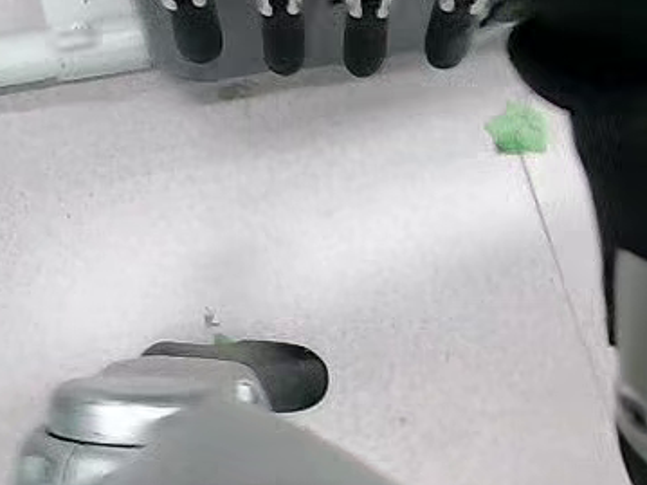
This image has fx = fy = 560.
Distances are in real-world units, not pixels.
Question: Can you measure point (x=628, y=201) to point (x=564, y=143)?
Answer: 0.62 m

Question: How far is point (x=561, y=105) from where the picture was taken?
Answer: 0.07 m

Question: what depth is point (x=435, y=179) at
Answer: 0.60 m

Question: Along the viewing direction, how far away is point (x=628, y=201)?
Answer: 0.07 m

